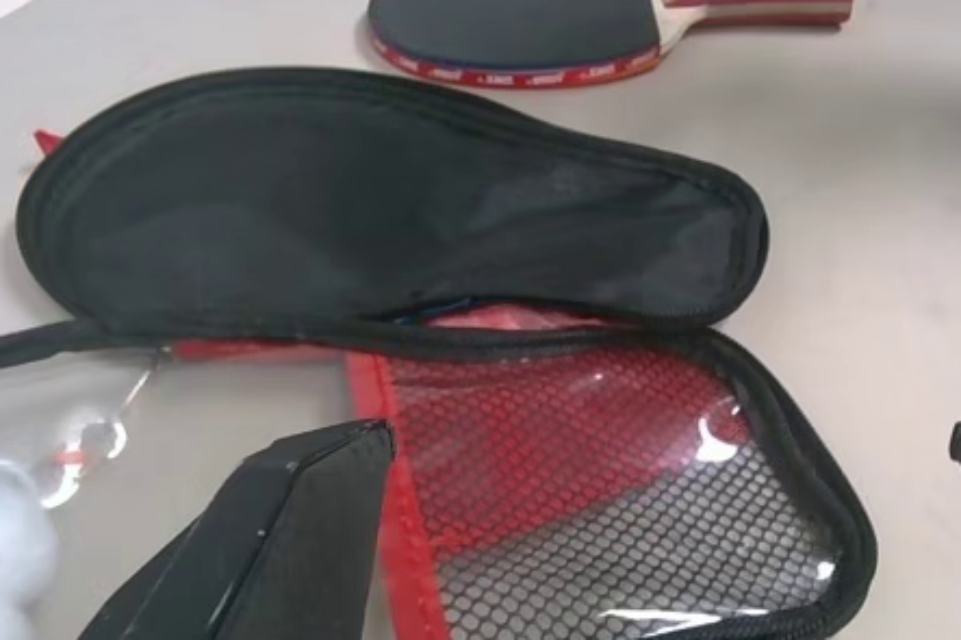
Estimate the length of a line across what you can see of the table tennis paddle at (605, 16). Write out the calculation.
Physical size ≈ 24.1 cm
Opposite edges: (369, 16), (849, 16)
Size in pixels = 849 - 369 = 480 px
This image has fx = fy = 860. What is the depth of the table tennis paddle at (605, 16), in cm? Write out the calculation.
Depth = focal length × physical size / size in pixels = 860 × 24.1 / 480 = 43.2 cm
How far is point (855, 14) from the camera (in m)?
0.446
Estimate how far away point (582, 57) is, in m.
0.394
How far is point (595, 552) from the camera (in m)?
0.209
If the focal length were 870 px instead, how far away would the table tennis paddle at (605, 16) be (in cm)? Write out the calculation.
Depth = focal length × physical size / size in pixels = 870 × 24.1 / 480 = 43.7 cm
